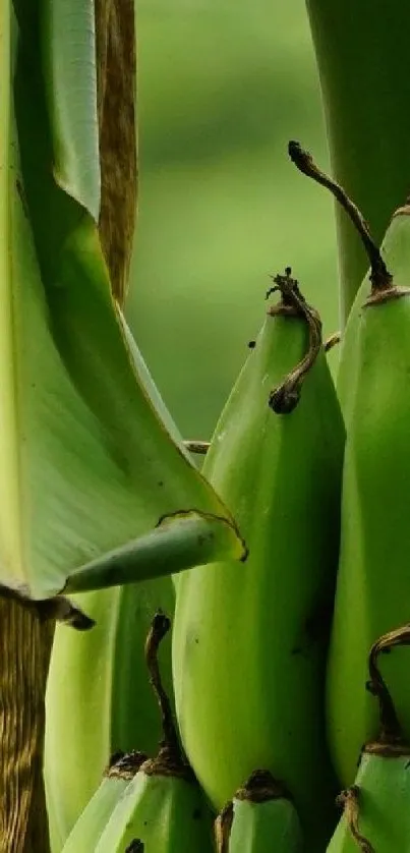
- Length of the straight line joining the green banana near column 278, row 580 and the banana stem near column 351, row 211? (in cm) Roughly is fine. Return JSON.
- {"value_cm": 9}
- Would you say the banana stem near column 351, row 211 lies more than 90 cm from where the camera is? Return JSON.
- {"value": false}
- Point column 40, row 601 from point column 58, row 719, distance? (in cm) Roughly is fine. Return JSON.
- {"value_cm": 18}
